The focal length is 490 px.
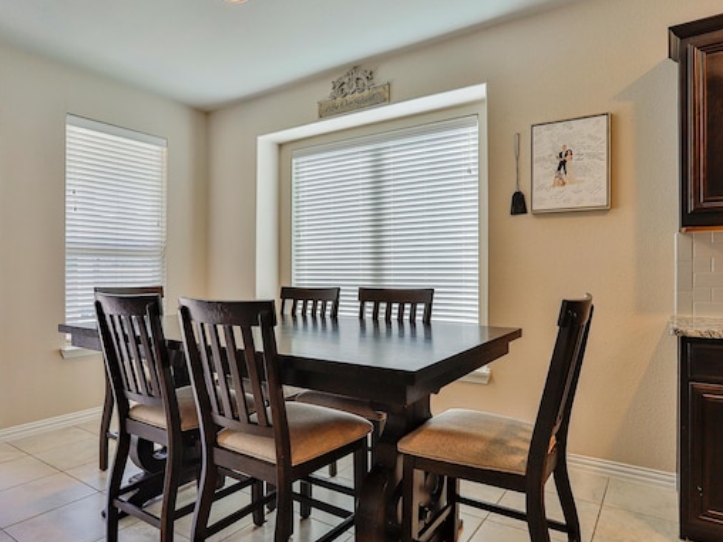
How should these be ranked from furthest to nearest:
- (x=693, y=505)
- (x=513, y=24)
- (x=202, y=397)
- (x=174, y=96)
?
(x=174, y=96) > (x=513, y=24) > (x=693, y=505) > (x=202, y=397)

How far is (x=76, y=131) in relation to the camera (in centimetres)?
367

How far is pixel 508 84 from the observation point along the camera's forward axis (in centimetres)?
304

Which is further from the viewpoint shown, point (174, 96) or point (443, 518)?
point (174, 96)

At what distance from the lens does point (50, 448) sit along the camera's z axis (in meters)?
3.09

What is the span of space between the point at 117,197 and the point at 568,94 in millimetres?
3343

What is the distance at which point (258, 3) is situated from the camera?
2781 millimetres

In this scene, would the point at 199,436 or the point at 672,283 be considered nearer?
the point at 199,436

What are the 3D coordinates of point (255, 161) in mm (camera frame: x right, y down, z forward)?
(-926, -952, 4282)

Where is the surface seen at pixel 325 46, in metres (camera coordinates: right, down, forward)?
(-0.24, -1.50, 3.31)

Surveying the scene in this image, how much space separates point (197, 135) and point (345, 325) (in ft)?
9.51

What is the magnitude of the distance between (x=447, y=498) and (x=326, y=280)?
2485 mm

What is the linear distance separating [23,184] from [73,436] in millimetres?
1753

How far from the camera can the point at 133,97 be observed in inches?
157

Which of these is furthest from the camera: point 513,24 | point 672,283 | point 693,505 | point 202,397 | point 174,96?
point 174,96

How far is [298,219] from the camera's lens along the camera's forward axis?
173 inches

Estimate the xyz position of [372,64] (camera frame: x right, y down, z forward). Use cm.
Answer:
(7, -148, 357)

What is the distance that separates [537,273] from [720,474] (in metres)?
1.31

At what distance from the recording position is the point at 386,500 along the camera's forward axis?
1641mm

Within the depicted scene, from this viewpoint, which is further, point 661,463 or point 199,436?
point 661,463

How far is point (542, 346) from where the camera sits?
292 cm

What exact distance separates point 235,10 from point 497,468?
2.75 meters

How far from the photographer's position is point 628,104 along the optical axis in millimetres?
2673
